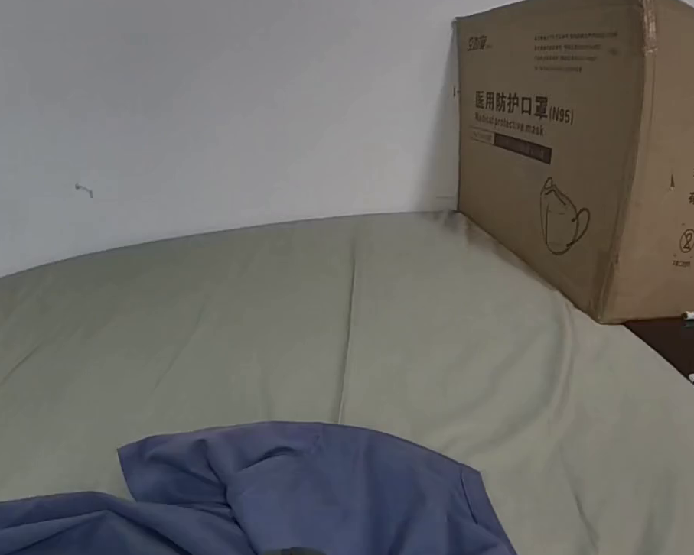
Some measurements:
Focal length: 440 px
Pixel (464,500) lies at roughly 30.8 centimeters from the camera.
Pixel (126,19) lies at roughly 80.4 centimeters from the camera.
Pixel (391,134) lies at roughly 103.5 centimeters from the camera.
